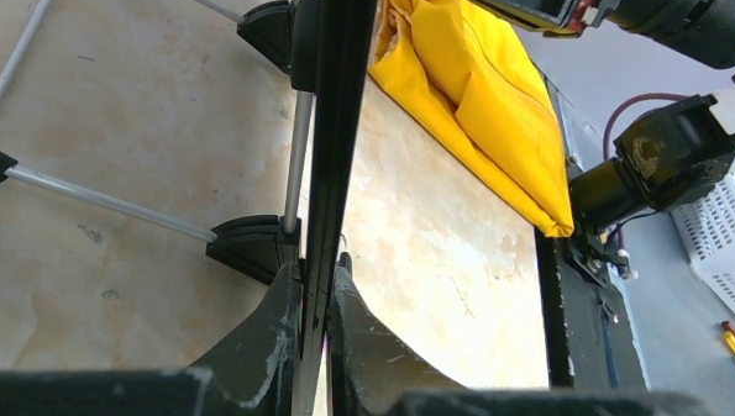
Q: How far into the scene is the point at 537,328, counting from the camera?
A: about 422 mm
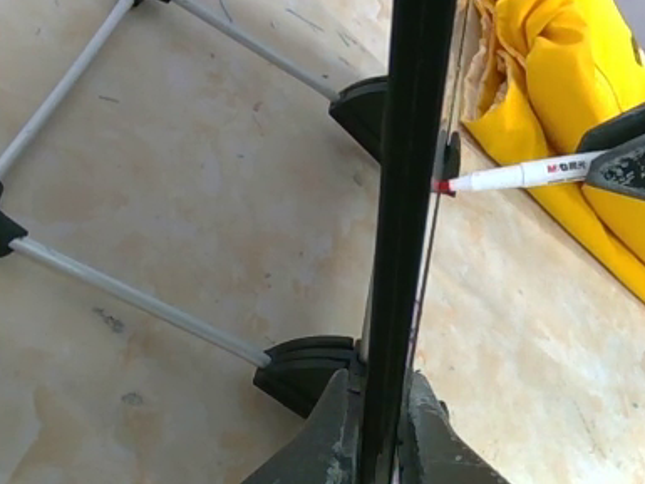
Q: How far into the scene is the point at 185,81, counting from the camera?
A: about 303 mm
